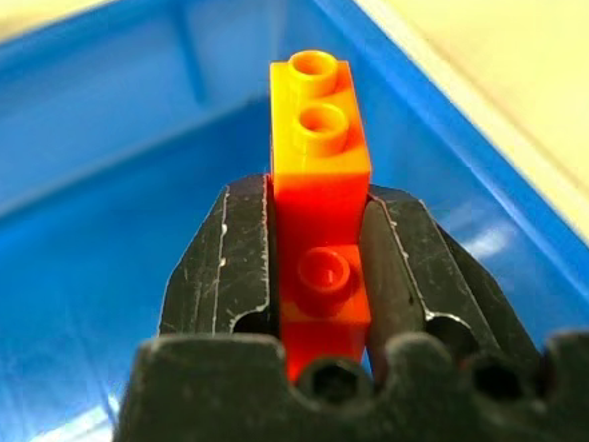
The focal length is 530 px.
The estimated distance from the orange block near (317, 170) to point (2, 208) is 15 centimeters.
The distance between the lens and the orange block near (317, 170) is 9 centimeters.
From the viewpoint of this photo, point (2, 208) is 19 centimeters away.
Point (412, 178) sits 15 centimeters from the camera.
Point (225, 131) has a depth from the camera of 20 centimeters.
